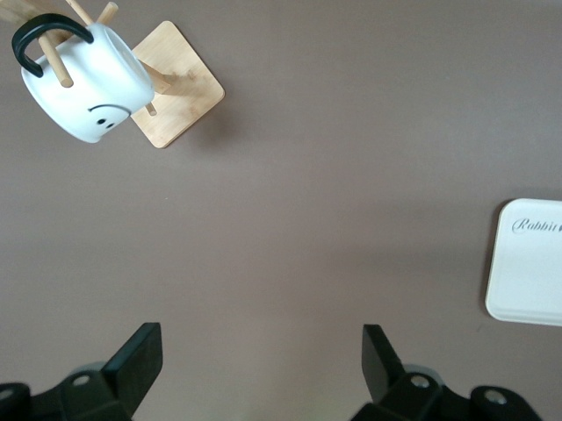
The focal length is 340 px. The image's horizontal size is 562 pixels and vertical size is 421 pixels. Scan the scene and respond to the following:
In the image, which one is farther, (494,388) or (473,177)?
(473,177)

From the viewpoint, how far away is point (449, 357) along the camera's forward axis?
0.634 metres

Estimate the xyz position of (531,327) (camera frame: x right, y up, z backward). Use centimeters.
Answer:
(45.2, -20.7, -61.4)

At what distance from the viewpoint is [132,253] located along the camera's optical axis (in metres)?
0.649

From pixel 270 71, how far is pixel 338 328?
483 mm

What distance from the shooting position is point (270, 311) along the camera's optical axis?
64.5 centimetres

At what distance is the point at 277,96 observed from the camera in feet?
1.936

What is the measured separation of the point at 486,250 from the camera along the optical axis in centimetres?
60.1

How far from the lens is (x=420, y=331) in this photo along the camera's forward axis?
2.070 feet

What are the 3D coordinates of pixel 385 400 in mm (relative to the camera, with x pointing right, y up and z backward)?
(29, -52, -94)

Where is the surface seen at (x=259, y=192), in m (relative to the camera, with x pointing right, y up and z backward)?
(-0.044, 0.039, -0.615)

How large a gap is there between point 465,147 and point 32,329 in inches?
35.43

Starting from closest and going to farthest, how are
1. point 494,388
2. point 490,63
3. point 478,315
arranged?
point 494,388, point 490,63, point 478,315

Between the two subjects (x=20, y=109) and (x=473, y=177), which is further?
(x=20, y=109)

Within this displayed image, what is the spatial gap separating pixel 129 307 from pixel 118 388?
2.017 ft

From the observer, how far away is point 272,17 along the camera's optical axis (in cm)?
57.3

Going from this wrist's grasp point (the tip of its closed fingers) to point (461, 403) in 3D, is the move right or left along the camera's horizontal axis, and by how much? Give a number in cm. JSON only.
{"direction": "right", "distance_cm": 6.4}

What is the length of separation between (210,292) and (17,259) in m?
0.392

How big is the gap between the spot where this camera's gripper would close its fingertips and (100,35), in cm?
32.0

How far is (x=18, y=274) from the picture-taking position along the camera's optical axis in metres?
0.670

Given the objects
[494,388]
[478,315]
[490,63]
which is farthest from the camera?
[478,315]

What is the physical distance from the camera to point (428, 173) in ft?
1.937

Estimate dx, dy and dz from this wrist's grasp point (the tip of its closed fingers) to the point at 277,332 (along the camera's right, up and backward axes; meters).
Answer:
(-0.003, -0.165, -0.486)

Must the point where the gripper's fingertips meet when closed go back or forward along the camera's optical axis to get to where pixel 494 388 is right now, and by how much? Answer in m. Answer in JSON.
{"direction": "back", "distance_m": 0.065}

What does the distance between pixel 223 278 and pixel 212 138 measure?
260 mm

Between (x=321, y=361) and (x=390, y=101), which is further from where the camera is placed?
(x=321, y=361)

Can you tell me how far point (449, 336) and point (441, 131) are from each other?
37.5cm
